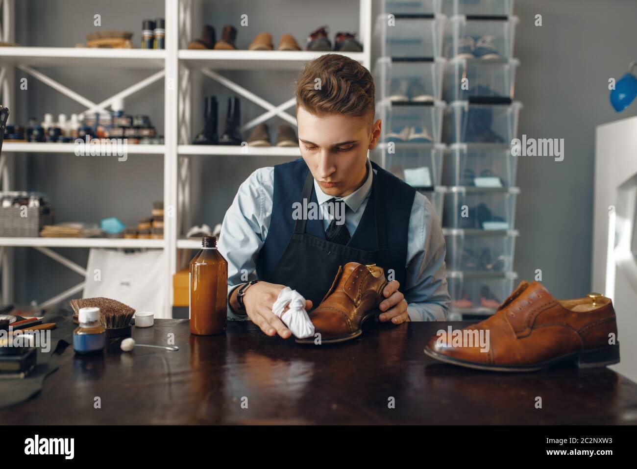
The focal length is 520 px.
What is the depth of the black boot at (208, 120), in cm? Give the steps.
Edges: (207, 96), (207, 144)
Physical size ≈ 27.1 cm
Apparent size = 144 - 96 = 48 px
Depth = focal length × physical size / apparent size = 520 × 27.1 / 48 = 293.6 cm
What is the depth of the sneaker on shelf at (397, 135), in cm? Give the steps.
Edges: (384, 138), (409, 129)
Physical size ≈ 14.6 cm
Apparent size = √((409 - 384)² + (138 - 129)²) = 27 px
Depth = focal length × physical size / apparent size = 520 × 14.6 / 27 = 281.2 cm
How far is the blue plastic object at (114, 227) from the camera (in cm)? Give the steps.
Edges: (99, 226), (125, 226)
Physical size ≈ 14.1 cm
Apparent size = 125 - 99 = 26 px
Depth = focal length × physical size / apparent size = 520 × 14.1 / 26 = 282.0 cm
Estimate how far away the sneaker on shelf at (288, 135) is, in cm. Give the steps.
Edges: (287, 124), (287, 147)
Physical size ≈ 12.1 cm
Apparent size = 147 - 124 = 23 px
Depth = focal length × physical size / apparent size = 520 × 12.1 / 23 = 273.6 cm
